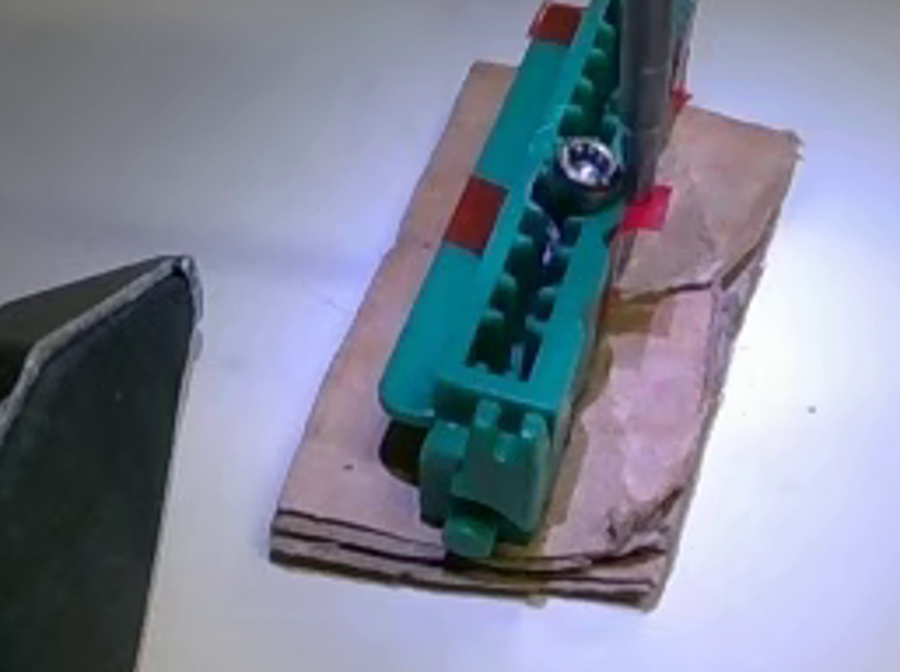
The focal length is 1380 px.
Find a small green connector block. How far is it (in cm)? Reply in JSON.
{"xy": [495, 344], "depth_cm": 9.2}
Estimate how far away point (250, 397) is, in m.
0.107
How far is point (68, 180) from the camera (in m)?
0.121
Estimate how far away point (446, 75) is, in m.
0.132
